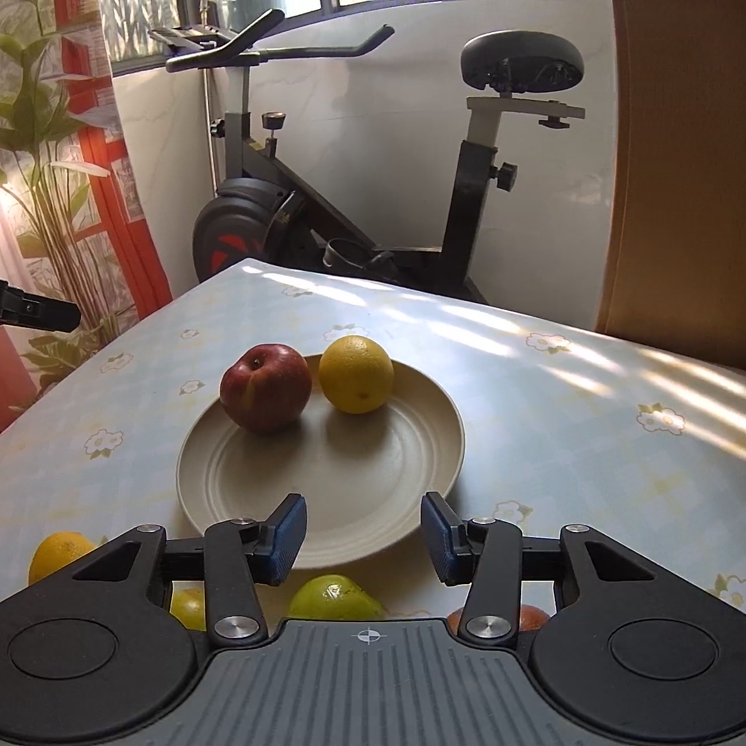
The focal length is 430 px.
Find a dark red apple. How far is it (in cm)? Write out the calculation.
Location: (267, 389)
Opposite edges: (233, 420), (303, 357)
Span in the image = sqrt((303 - 233)^2 + (420 - 357)^2) = 94 px
Actual span: about 6.9 cm
Depth = focal length * actual span / span in the image = 430 * 6.9 / 94 = 31.6 cm
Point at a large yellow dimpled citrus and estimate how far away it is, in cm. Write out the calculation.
Location: (356, 369)
Opposite edges: (350, 413), (361, 336)
Span in the image = sqrt((361 - 350)^2 + (413 - 336)^2) = 78 px
Actual span: about 5.7 cm
Depth = focal length * actual span / span in the image = 430 * 5.7 / 78 = 31.4 cm
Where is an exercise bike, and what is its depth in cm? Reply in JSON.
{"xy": [267, 213], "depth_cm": 93.8}
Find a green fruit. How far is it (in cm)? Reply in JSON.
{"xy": [327, 597], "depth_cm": 18.2}
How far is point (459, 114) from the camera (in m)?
0.845
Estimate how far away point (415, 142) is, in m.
0.948
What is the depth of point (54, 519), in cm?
28.0
